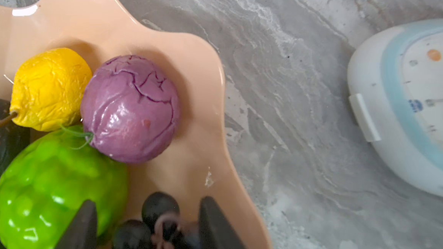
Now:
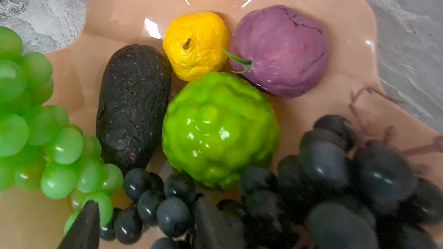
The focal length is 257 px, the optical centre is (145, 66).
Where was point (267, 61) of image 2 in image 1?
[108, 135]
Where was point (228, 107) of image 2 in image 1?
[49, 196]
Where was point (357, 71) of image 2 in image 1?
[207, 129]
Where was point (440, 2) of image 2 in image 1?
[314, 25]
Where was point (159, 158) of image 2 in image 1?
hidden
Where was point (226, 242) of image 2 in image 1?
on the gripper
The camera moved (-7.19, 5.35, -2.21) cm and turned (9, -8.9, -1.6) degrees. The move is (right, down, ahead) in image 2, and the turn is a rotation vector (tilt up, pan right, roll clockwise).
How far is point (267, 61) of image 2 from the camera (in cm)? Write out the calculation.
Same point in image 1: (108, 135)
Lens distortion: small
Without the rotation = (108, 135) rotated by (-9, 8.9, 1.6) degrees = (145, 179)
Disparity in x = 145 - 267 = -122 px
Pixels from centre = 145 - 145 = 0 px
Depth = (focal length * move right - pixels from centre * move ahead) / disparity = (257 * (-7.19) - 0 * (-2.21)) / (-122) = (-1847.83 - 0) / (-122) = -1847.83 / (-122) = 15.1 cm
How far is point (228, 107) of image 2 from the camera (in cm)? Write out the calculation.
Same point in image 1: (49, 196)
Lens distortion: small, but non-square pixels can throw off triangulation
Estimated depth: about 14.0 cm
